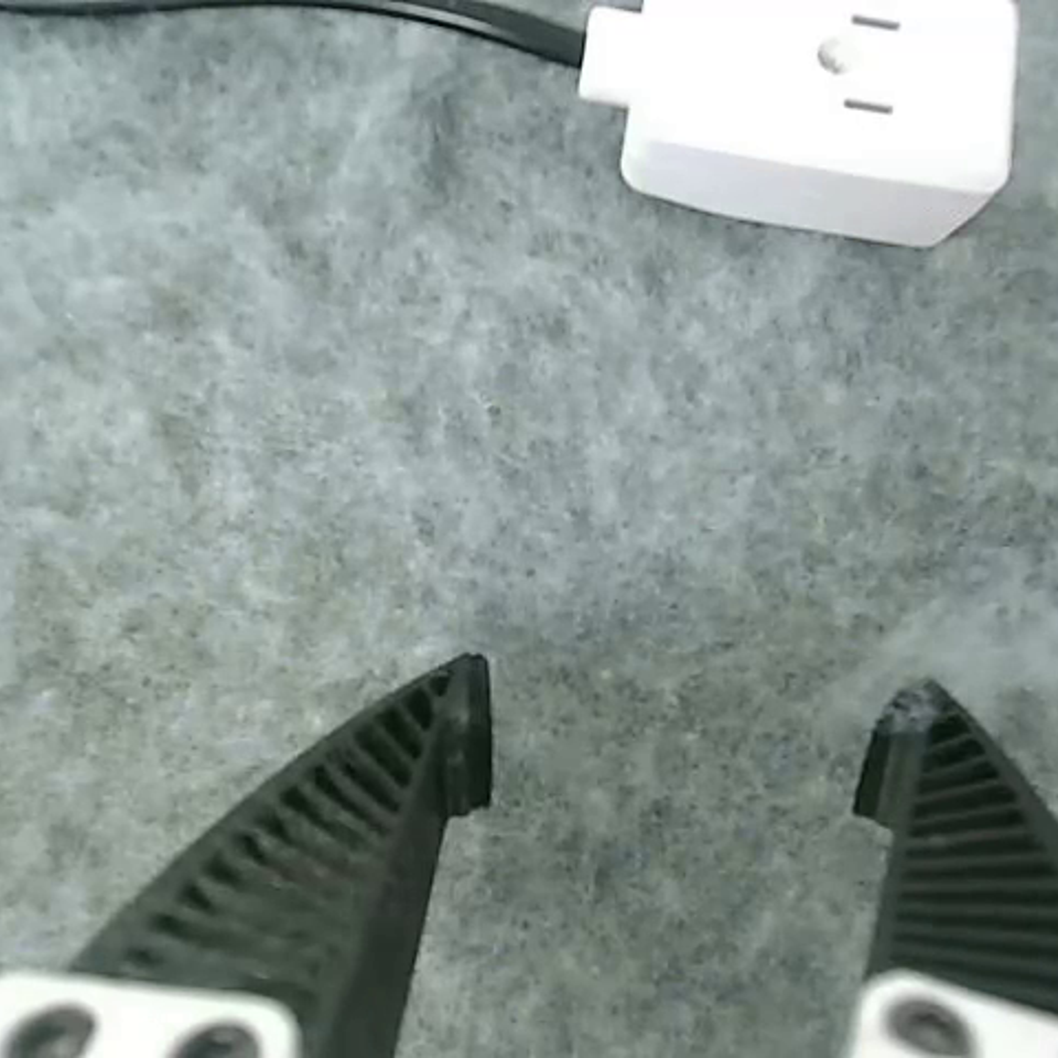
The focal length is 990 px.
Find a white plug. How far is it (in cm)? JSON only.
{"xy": [856, 120], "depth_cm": 12.5}
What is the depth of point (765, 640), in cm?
13.9
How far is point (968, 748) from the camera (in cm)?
11.2
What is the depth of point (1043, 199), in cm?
14.8
